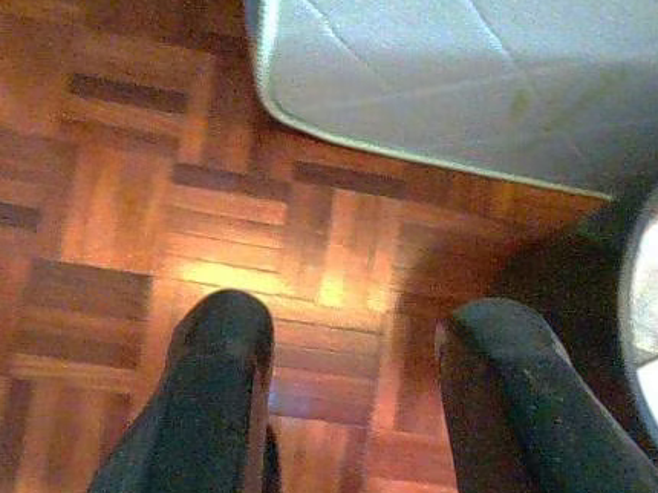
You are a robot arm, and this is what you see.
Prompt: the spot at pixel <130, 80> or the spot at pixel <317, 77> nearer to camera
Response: spot at pixel <317, 77>

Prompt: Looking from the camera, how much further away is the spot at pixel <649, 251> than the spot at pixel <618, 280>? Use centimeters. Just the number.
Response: 11.6

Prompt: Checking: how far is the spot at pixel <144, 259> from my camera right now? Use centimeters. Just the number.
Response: 66.7

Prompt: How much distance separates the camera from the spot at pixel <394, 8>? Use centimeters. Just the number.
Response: 43.7

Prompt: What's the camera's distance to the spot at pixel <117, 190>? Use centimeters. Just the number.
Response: 67.5

